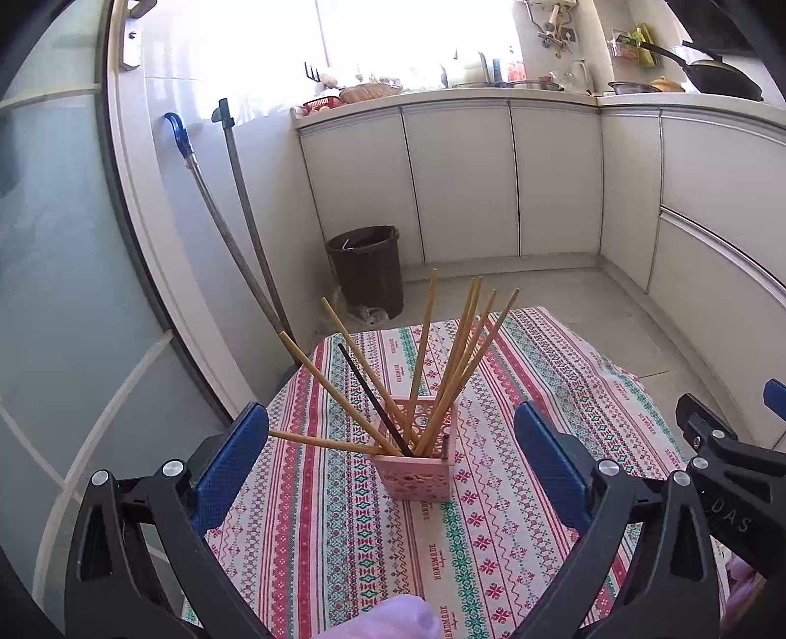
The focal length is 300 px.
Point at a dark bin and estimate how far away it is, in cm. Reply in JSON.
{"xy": [367, 268], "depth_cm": 96.4}
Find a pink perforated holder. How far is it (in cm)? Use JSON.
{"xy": [415, 476], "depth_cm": 24.9}
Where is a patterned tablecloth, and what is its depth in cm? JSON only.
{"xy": [343, 530], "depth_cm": 26.7}
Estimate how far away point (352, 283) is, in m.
1.01
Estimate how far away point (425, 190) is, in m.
1.07
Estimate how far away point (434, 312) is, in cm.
109.3
